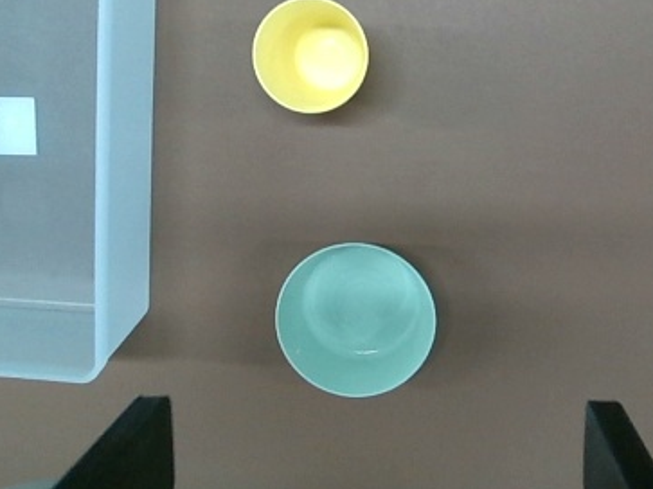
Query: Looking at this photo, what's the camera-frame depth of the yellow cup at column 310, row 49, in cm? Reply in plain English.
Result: It's 54.1 centimetres away.
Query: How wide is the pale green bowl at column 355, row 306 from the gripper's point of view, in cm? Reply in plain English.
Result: Looks like 12.3 centimetres.
